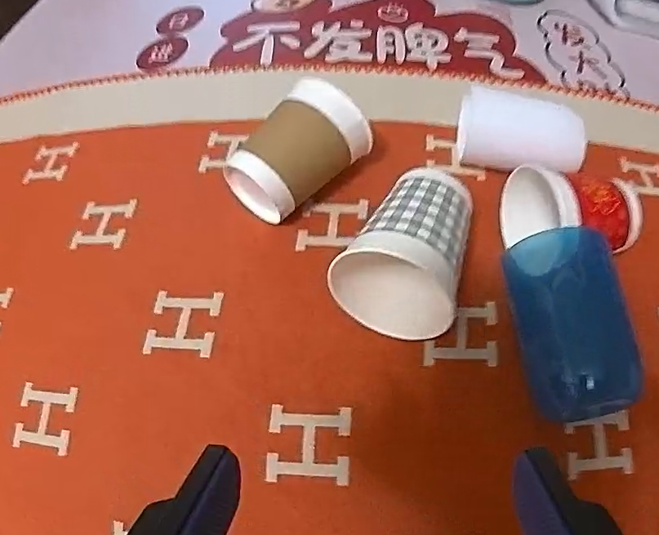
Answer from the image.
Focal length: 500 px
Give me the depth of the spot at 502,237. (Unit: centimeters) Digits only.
34.4
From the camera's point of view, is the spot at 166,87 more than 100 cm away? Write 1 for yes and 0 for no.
0
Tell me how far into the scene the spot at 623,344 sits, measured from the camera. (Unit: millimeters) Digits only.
247
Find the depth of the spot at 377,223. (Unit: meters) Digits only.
0.277
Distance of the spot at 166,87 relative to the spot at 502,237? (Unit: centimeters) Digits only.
33.9
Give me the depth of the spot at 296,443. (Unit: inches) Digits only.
10.8
